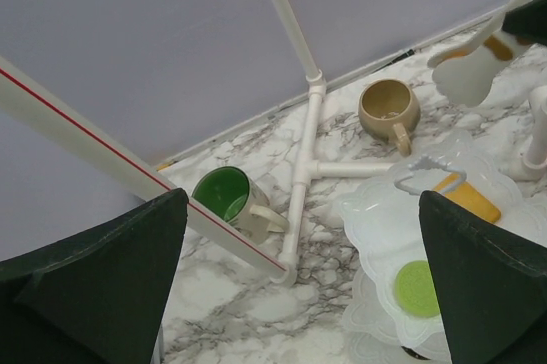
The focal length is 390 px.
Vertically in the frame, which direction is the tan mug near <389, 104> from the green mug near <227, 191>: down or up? up
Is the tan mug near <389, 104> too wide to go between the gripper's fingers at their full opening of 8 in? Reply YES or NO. NO
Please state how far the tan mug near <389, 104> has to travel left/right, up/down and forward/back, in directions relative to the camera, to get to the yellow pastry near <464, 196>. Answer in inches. right by 0.2 in, down by 4.7 in, back by 13.4 in
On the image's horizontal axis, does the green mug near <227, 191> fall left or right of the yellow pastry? left
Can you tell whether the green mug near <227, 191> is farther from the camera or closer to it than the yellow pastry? farther
